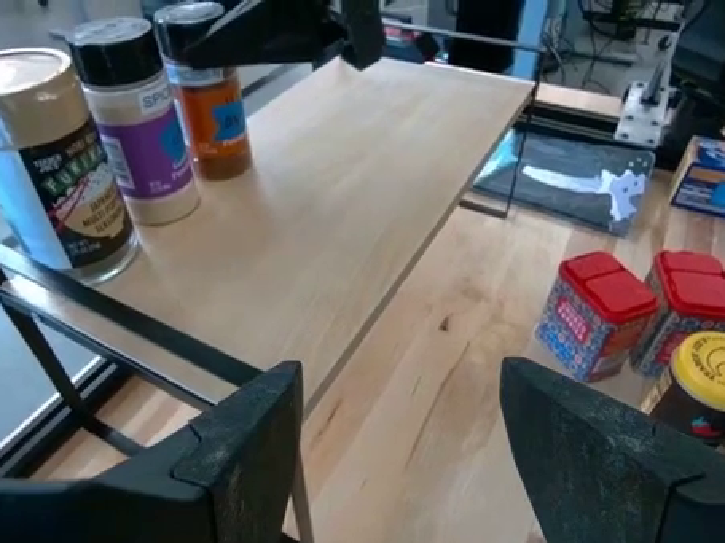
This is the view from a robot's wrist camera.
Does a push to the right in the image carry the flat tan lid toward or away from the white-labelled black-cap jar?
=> toward
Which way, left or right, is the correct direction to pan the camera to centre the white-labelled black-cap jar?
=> left
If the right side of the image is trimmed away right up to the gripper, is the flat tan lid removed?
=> no
